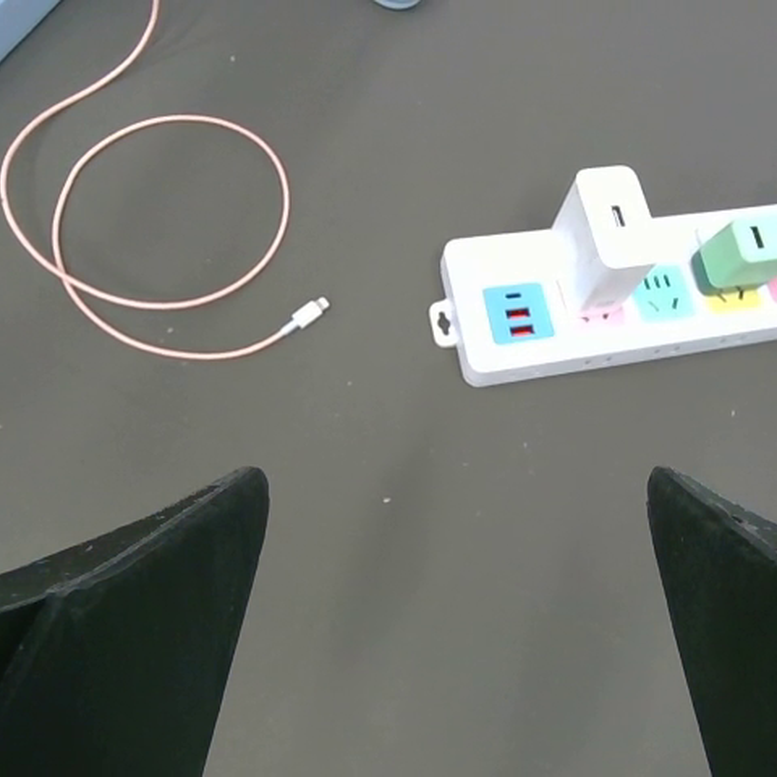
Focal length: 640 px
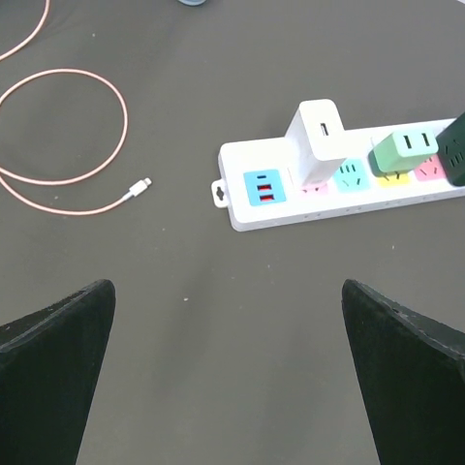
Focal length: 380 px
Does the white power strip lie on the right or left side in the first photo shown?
Right
